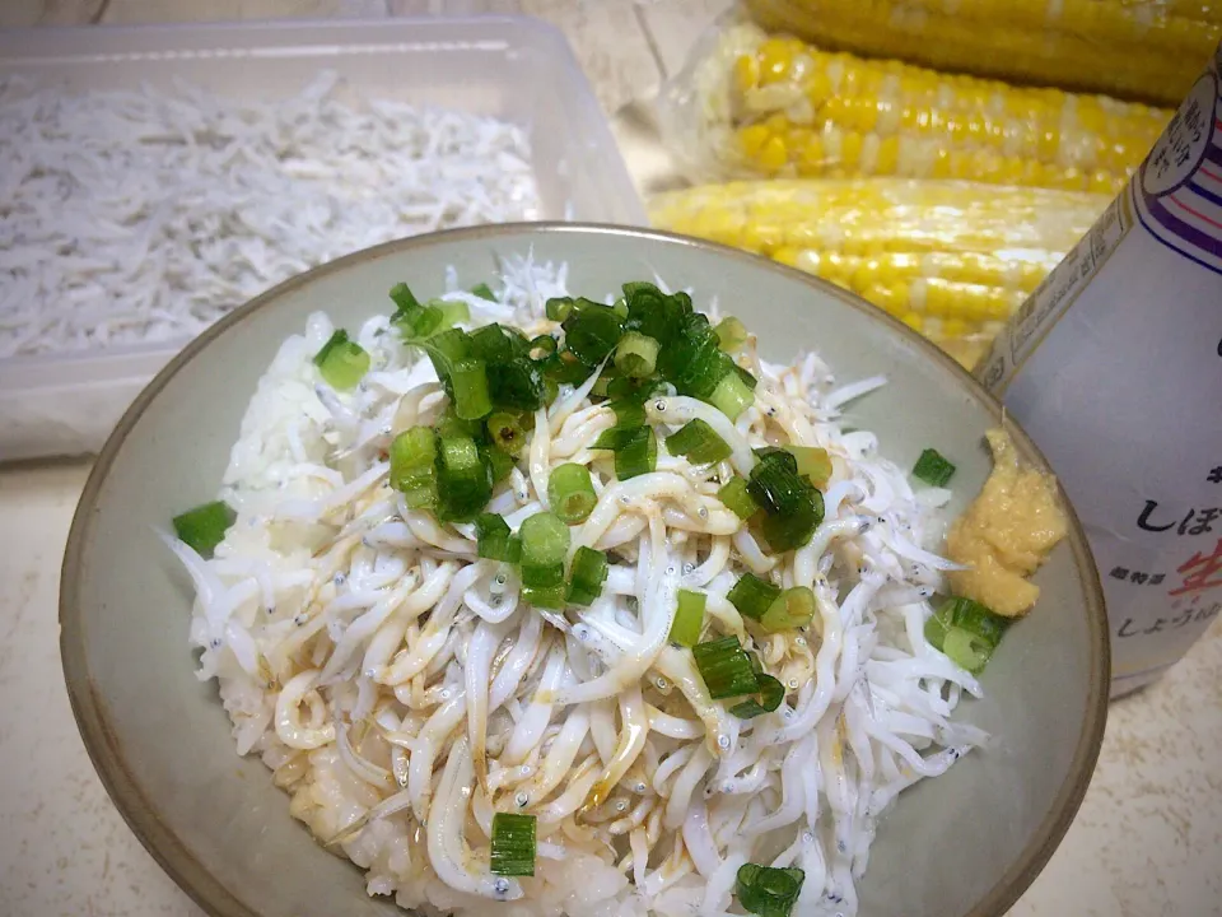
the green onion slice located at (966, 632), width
around 10 mm
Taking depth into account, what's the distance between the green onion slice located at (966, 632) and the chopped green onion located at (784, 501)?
around 40 mm
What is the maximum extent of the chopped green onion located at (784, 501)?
around 14 mm
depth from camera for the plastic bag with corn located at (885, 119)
around 295 mm
